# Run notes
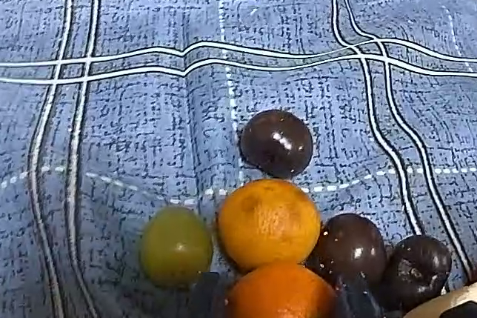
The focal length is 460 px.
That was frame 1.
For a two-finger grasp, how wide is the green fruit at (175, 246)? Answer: 0.024 m.
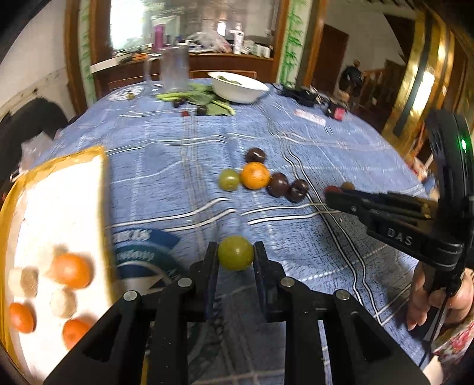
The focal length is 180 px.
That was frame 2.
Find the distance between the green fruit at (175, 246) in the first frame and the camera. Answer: 0.137 m.
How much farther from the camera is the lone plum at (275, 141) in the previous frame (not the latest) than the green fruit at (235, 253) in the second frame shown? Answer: 0.066 m.
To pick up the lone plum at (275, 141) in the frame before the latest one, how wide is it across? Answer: 0.029 m.
